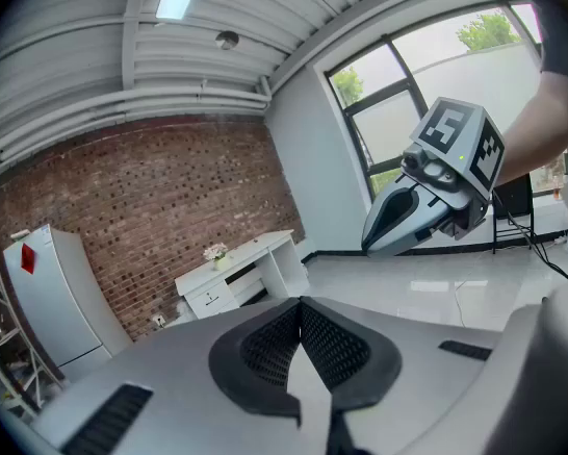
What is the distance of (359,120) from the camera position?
1.684 meters

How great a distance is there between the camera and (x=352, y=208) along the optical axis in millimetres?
1959

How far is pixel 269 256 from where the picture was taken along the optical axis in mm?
1620

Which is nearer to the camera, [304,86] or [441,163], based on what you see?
[441,163]

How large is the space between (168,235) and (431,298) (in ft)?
8.325

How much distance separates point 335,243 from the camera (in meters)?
2.370

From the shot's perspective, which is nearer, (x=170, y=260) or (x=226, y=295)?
(x=226, y=295)

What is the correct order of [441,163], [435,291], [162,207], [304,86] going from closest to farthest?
[441,163], [435,291], [162,207], [304,86]

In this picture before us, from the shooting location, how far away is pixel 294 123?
203.8 centimetres

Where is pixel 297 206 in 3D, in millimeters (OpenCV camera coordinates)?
(219, -354, 2654)

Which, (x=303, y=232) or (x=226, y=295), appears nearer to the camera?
(x=226, y=295)

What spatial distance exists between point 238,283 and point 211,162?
152.2 cm

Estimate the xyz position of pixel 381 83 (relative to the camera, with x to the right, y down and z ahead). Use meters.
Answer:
(1.160, -1.774, 1.277)

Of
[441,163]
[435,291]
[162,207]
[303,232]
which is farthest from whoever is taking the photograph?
[303,232]

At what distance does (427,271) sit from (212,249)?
2022mm

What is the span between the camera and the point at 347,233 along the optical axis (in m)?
2.152

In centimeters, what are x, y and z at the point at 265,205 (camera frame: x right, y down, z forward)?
(-26.9, -31.8, 229.4)

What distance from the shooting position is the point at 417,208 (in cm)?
13.3

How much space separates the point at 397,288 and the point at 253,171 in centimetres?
229.2

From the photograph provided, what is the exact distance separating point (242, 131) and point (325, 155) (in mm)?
1295

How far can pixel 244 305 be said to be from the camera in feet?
6.198

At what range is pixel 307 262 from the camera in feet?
8.447

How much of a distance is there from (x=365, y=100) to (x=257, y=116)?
172.4cm
